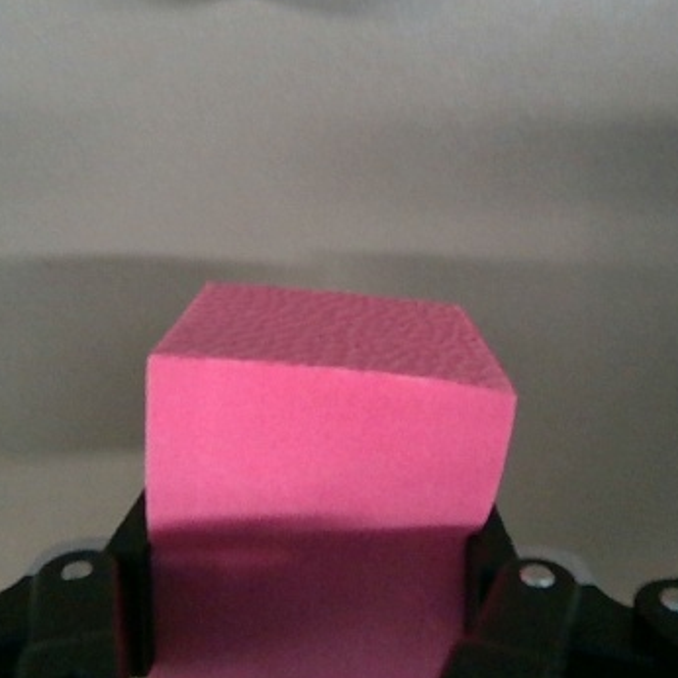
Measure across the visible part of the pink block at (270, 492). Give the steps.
Physical size ≈ 5.6 cm
Endpoints: (147, 492), (494, 492)
Size in the image = 494 − 147 = 347 px
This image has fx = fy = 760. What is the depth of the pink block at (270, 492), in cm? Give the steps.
Distance from the camera = focal length × physical size ÷ size in the image = 760 × 5.6 ÷ 347 = 12.3 cm
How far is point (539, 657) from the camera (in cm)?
9.0
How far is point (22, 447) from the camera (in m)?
0.248
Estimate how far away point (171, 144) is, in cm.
23.2
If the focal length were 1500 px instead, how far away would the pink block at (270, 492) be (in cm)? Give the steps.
Distance from the camera = focal length × physical size ÷ size in the image = 1500 × 5.6 ÷ 347 = 24.2 cm
